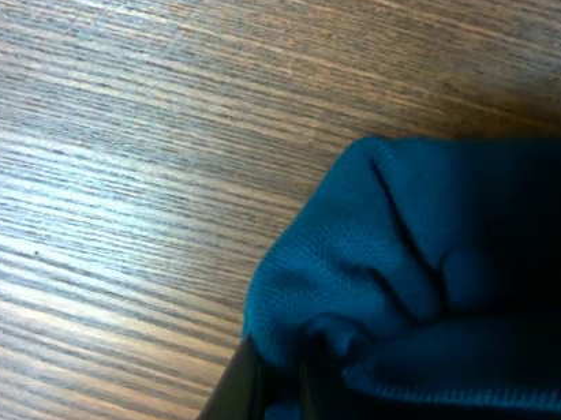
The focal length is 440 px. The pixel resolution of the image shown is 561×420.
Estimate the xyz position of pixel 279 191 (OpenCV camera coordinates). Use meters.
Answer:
(0.000, -0.005, 0.112)

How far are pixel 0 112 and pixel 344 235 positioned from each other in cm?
9.1

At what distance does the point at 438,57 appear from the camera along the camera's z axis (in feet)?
0.31

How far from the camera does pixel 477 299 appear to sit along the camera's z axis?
0.310 ft

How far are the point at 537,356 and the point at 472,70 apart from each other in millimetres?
61

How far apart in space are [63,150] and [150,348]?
0.215 feet

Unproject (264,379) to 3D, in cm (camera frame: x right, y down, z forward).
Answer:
(-0.3, 3.0, 7.9)

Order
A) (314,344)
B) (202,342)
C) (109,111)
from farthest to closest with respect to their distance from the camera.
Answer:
1. (202,342)
2. (109,111)
3. (314,344)

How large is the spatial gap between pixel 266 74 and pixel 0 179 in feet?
0.26

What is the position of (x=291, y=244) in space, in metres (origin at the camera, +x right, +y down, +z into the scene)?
(0.002, 0.007, 0.090)

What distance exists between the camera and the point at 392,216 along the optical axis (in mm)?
93

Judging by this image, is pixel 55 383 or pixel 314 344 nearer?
pixel 314 344

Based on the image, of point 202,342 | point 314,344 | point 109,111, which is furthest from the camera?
point 202,342

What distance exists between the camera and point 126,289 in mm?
130

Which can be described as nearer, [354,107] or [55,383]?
[354,107]

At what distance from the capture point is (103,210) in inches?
4.72

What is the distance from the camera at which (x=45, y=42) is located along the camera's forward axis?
0.336 feet

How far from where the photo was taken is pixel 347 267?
89 mm

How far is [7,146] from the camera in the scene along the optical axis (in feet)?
0.38

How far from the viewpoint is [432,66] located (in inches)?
3.77
